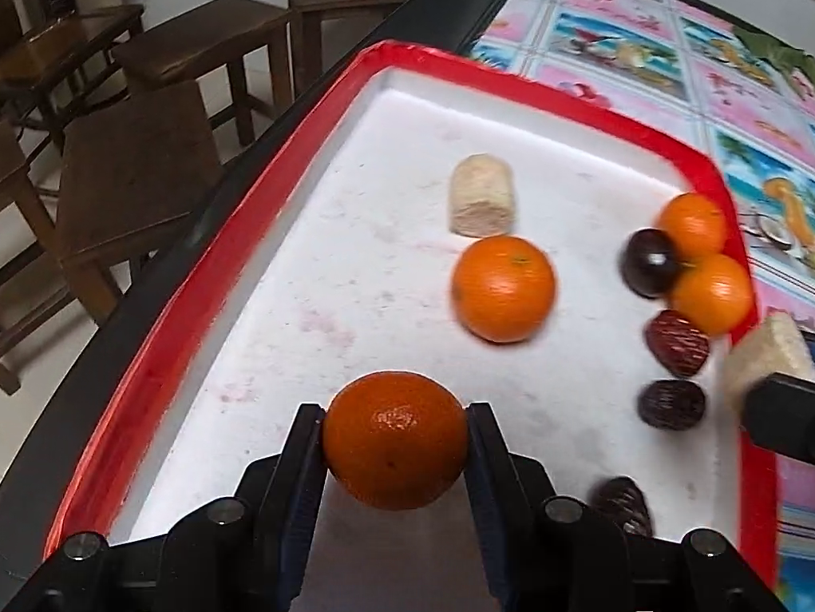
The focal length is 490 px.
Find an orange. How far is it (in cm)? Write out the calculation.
Position in the image: (396, 440)
Edges: (322, 441), (467, 441)
Size in the image = 467 - 322 = 145 px
Physical size ≈ 3.2 cm
Distance from the camera = focal length × physical size / size in the image = 490 × 3.2 / 145 = 10.8 cm
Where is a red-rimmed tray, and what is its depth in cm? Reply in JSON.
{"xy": [757, 486], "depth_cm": 12.9}
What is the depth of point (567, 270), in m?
0.200
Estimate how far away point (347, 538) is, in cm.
13.2
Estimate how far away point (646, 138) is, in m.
0.238
